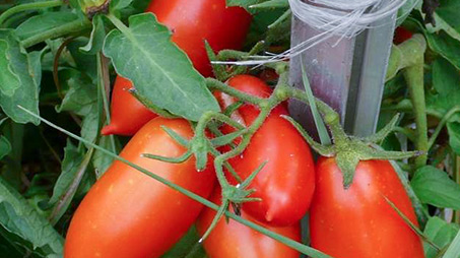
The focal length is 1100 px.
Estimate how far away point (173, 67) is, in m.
0.465
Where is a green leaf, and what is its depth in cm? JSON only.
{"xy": [158, 68], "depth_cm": 46.5}
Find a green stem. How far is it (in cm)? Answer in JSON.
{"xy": [250, 223], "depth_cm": 42.9}
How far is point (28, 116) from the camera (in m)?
0.505
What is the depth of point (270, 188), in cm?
44.3
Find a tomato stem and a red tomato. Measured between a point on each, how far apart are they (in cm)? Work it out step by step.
Tomato stem: pixel (418, 99), depth ≈ 52.5 cm
Red tomato: pixel (367, 246), depth ≈ 45.3 cm
Difference across the image ≈ 7.2 cm
Depth difference = 52.5 − 45.3 = 7.2 cm
Distance = √(difference across the image² + depth difference²) = √(7.2² + 7.2²) = 10.2 cm
